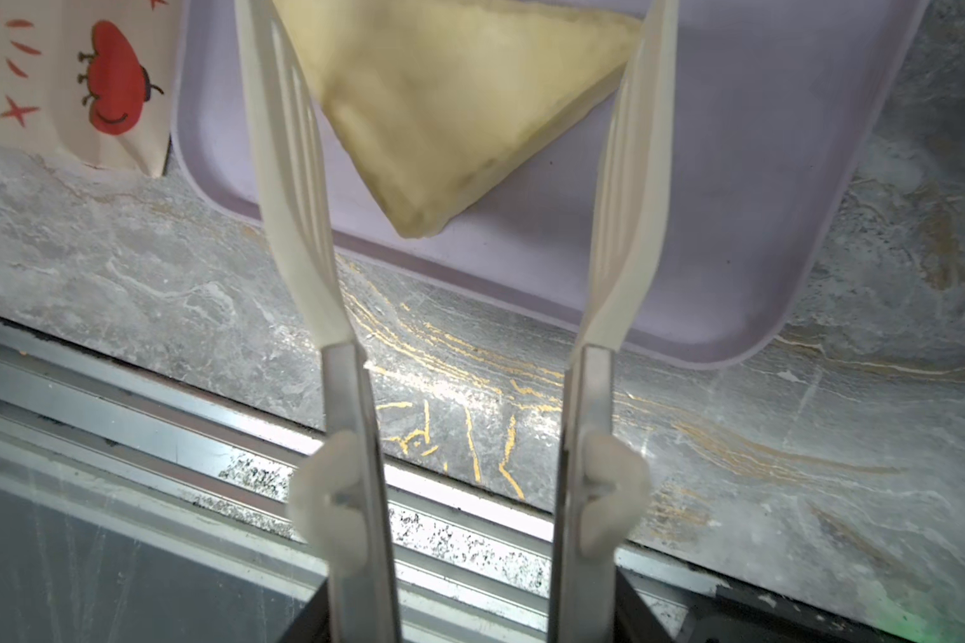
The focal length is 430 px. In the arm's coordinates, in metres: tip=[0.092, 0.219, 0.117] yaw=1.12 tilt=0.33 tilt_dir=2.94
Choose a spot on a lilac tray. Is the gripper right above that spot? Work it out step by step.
Lilac tray: at (796, 40)
Where the gripper would land: (511, 417)
Offset right in the image ≈ 0.110 m
Offset up in the image ≈ 0.149 m
Image right, in the arm's axes = (cos(yaw), sin(yaw)) = (cos(1.12), sin(1.12)) = (0.436, 0.900)
Image up, in the arm's axes = (-sin(yaw), cos(yaw)) = (-0.900, 0.436)
Move = offset right · image right + offset up · image up = 0.110 · (0.436, 0.900) + 0.149 · (-0.900, 0.436) = (-0.086, 0.164) m
Target = tip + move = (0.092, 0.219) + (-0.086, 0.164) = (0.006, 0.383) m
Length of the move = √((-0.086)² + 0.164²) = 0.185 m
Lined up (within 0.02 m)? 0.185 ≥ 0.02, so no
